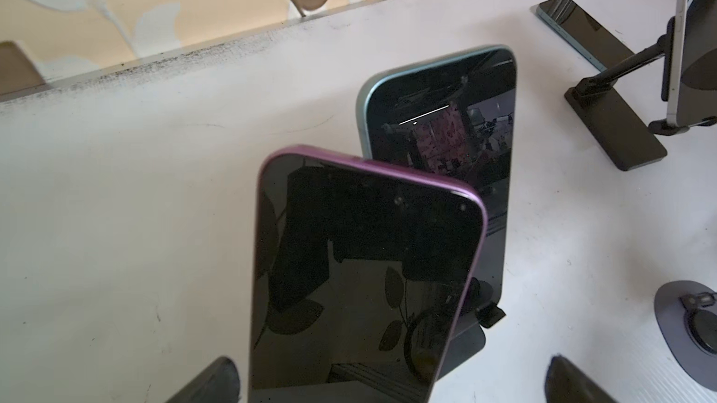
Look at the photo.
Is the arm stand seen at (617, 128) on the left or right of the gripper as seen in the photo?
1) right
2) left
1)
Operator check: the purple-edged phone seen at (358, 286) left or right of TCP?
1) left
2) right
1)
what correction lines the end effector up with the teal-edged phone seen at (440, 137)? horizontal and vertical
1) right by 2 cm, then up by 5 cm
2) right by 2 cm, then down by 5 cm
1)
Up or down, and how much, to bring the fingers in line with the purple-edged phone seen at (358, 286) in the wrist camera picture? No need to be exact.
Up by 2 cm
In the approach direction, what's the distance between the fingertips and the arm stand?
1) 29 cm
2) 51 cm
3) 157 cm
4) 89 cm
1)
